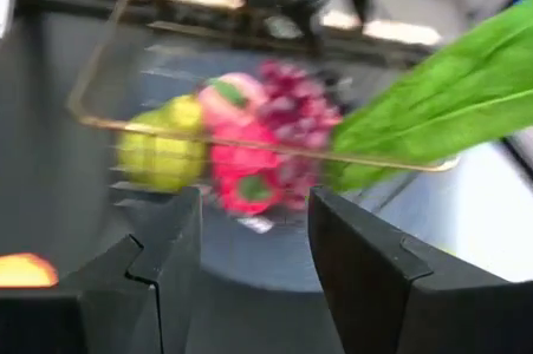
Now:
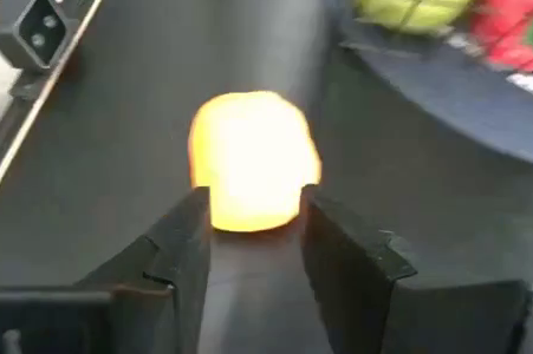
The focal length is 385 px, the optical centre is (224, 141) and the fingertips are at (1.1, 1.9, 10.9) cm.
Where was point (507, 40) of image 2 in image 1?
[230, 194]
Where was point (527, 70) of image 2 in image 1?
[249, 213]
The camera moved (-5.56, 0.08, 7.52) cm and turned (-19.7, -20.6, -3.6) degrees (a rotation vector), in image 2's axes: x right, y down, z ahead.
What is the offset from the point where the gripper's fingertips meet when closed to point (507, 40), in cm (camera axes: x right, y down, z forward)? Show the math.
Match in image 1: (230, 194)
Lens distortion: small
Without the rotation = (230, 194) rotated by (19.7, 20.6, 3.6) degrees = (379, 63)
Shift in x = 379 − 507 = -128 px
Pixels from centre = 379 − 224 = 155 px
Depth = (focal length × move right − pixels from centre × move ahead) ÷ shift = (385 × (-5.56) − 155 × 7.52) ÷ (-128) = (-2140.6 − 1165.6) ÷ (-128) = -3306.2 ÷ (-128) = 25.8 cm
Right of the camera ≈ 19.2 cm
Down from the camera ≈ -6.9 cm
From the fingertips = (right, down, depth) − fingertips = (19.2, -6.9, 25.8) − (1.1, 1.9, 10.9) = (18.1, -8.8, 14.9) cm
Between the fingers? no
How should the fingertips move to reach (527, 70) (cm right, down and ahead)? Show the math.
Match in image 1: (249, 213)
Lens distortion: small
Without the rotation = (249, 213) rotated by (19.7, 20.6, 3.6) degrees = (398, 85)
Shift in x = 398 − 527 = -129 px
Pixels from centre = 398 − 224 = 174 px
Depth = (focal length × move right − pixels from centre × move ahead) ÷ shift = (385 × (-5.56) − 174 × 7.52) ÷ (-129) = (-2140.6 − 1308.48) ÷ (-129) = -3449.08 ÷ (-129) = 26.7 cm
Right of the camera ≈ 21.3 cm
Down from the camera ≈ -5.0 cm
From the fingertips = (right, down, depth) − fingertips = (21.3, -5.0, 26.7) − (1.1, 1.9, 10.9) = (20.2, -6.9, 15.8) cm
Between the fingers? no
